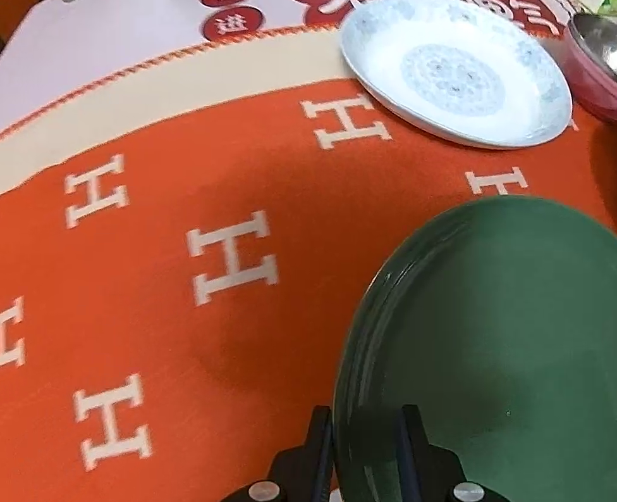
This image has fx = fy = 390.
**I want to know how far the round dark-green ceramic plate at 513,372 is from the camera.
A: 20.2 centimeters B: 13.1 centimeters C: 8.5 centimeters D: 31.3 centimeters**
B

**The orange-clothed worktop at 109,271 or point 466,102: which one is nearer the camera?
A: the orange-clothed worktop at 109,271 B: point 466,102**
A

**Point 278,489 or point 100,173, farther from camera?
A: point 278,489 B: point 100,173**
B

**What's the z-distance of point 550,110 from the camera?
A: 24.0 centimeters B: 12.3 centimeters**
A

